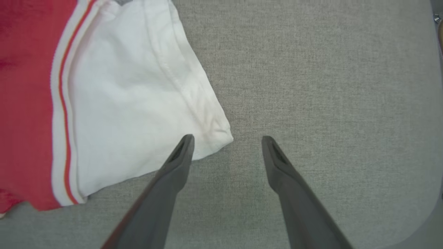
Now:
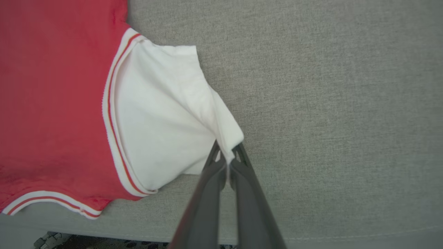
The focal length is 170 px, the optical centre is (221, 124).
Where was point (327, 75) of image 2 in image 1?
[317, 108]
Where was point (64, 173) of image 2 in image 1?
out of view
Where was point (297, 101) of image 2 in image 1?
[286, 131]
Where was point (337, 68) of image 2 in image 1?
[327, 102]
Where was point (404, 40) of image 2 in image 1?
[386, 83]
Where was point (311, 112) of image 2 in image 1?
[298, 144]
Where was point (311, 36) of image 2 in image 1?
[307, 63]
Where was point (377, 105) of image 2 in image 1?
[357, 144]
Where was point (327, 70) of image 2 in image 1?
[318, 102]
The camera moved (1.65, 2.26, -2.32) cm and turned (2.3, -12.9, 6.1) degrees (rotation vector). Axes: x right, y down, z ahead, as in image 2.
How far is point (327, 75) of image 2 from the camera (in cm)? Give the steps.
In image 1: (317, 108)
Lens distortion: small
With the camera's turn undone = (317, 108) rotated by (-2.3, 12.9, -6.1) degrees = (373, 99)
Shift in x = 373 − 327 = 46 px
Pixels from centre = 373 − 221 = 152 px
Depth = (focal length × move right − pixels from centre × move ahead) / shift = (170 × 1.65 − 152 × (-2.32)) / 46 = (280.5 − (-352.64)) / 46 = 633.14 / 46 = 13.8 cm
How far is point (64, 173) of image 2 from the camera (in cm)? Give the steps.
In image 1: out of view, so can't triangulate
Depth by eye ≈ 16.5 cm
